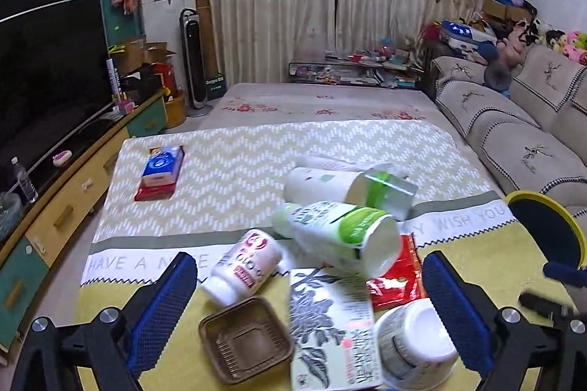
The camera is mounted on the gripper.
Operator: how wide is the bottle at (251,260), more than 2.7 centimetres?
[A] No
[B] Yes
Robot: [B]
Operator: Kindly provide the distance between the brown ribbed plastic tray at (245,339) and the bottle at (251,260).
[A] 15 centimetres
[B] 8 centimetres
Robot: [B]
